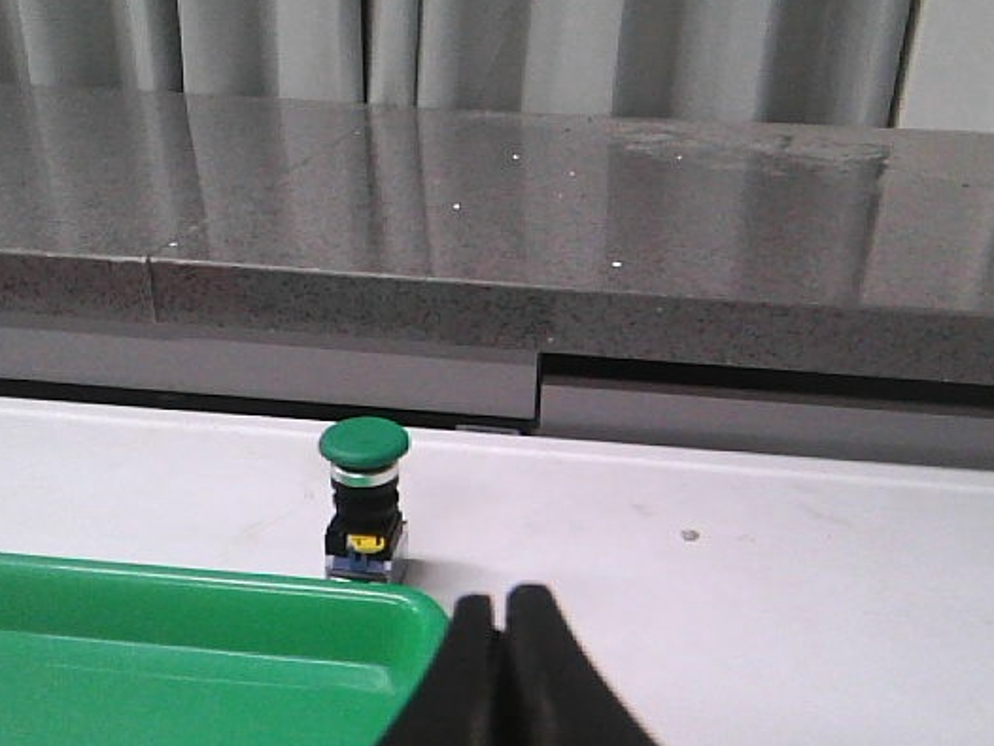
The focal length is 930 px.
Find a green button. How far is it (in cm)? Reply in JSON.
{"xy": [363, 442], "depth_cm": 39.0}
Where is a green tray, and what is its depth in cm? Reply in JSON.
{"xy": [108, 720], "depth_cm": 34.6}
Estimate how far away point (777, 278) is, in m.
0.537
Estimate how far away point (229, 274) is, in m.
0.528
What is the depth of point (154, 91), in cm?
104.1
